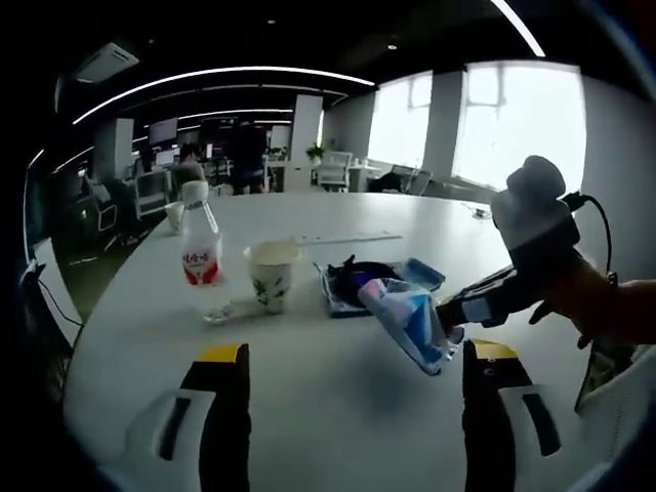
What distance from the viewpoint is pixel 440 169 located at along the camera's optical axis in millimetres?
2721

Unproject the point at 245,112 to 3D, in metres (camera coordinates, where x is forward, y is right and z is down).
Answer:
(4.424, -2.770, -3.756)

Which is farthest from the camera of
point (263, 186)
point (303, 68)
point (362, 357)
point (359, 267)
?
point (303, 68)

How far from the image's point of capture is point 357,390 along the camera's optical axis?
188mm

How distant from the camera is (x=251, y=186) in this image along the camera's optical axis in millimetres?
2300

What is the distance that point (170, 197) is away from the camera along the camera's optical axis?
175.2 cm

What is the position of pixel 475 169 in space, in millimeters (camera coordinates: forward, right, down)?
(2246, 1571, -1040)

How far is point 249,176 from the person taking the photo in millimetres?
2225

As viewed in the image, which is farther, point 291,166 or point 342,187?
point 342,187

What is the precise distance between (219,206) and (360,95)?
16.674ft

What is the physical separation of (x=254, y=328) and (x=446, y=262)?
42.1 centimetres

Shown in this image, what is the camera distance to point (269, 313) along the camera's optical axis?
0.27 m

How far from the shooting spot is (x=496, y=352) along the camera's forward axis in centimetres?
8.0

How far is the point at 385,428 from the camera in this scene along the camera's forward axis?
14.8 centimetres

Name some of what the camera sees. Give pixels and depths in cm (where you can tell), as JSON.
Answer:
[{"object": "table", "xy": [309, 379], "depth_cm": 19.3}, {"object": "coiled black cable", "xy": [361, 277]}]

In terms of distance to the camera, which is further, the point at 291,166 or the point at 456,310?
the point at 291,166

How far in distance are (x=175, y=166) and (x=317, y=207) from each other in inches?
81.12

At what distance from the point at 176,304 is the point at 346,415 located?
28.2cm
